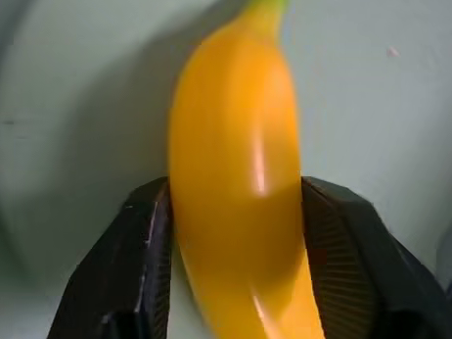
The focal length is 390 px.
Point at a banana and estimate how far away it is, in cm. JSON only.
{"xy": [246, 175], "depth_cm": 8.9}
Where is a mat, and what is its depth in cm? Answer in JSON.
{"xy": [397, 46], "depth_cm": 15.9}
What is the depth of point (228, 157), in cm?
9.0
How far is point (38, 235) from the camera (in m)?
0.094
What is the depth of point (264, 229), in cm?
9.0
